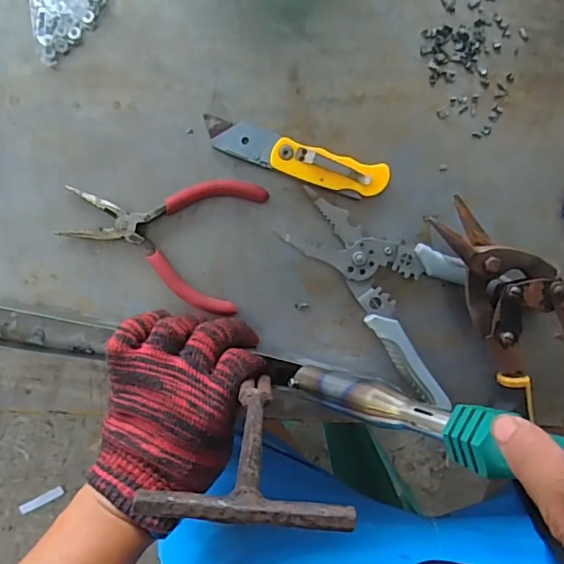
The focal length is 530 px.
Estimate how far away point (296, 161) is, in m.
0.396
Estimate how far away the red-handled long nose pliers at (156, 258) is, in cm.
40.3
